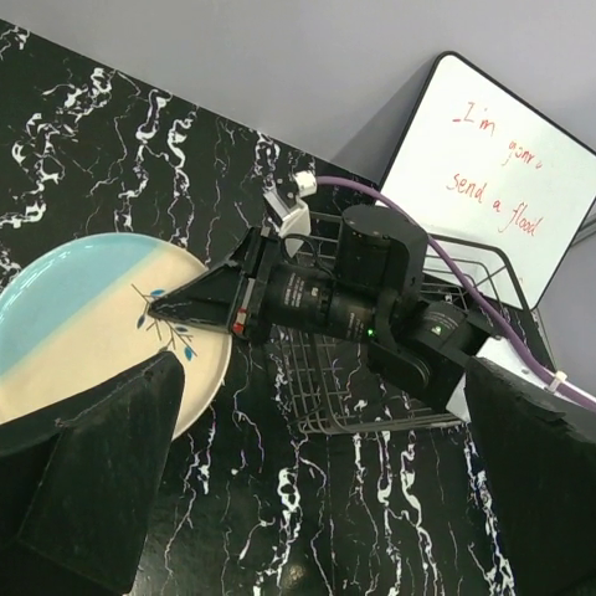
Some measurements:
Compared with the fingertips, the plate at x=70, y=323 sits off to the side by 241 mm left.
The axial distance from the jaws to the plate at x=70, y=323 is 189 mm.
